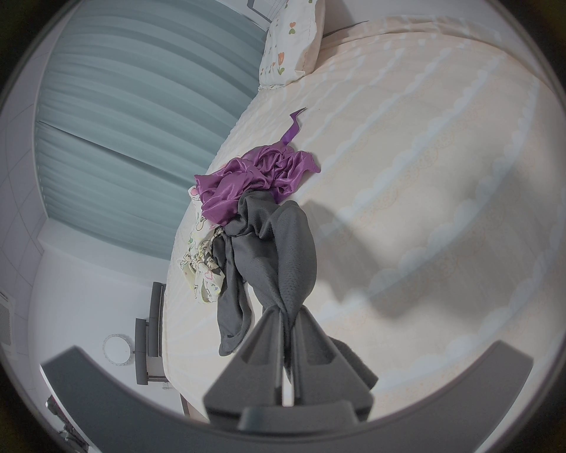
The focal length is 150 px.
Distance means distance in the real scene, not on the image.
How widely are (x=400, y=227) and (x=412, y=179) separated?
0.154 ft

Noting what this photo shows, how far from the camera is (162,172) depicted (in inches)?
50.30

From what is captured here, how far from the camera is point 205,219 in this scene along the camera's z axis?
273 mm

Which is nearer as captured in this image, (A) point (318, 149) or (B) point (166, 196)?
(A) point (318, 149)

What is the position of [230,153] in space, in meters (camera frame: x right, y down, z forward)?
(-0.234, -0.331, 0.632)

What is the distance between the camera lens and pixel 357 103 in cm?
17.8

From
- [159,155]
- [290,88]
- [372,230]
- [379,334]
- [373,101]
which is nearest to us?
[379,334]

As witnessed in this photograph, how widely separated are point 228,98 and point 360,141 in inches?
53.84

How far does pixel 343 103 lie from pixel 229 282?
35.7 cm

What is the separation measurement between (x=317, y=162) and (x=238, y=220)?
14.3 centimetres

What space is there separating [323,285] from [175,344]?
85.6cm

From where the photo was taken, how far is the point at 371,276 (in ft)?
0.376

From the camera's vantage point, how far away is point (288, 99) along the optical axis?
0.361 meters

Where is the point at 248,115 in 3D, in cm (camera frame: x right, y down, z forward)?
(-17.9, -59.1, 69.1)

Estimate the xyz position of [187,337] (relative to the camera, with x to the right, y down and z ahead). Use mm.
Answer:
(-345, 400, 424)

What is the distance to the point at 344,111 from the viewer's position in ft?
0.634

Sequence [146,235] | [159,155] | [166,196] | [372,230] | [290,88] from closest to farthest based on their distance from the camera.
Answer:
[372,230], [290,88], [159,155], [166,196], [146,235]

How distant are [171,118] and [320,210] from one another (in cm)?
154.7

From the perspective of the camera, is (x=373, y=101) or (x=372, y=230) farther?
(x=373, y=101)

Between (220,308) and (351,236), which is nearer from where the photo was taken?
(351,236)

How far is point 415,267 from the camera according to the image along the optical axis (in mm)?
91

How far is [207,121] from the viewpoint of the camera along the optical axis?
3.522 ft

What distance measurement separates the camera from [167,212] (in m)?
1.668
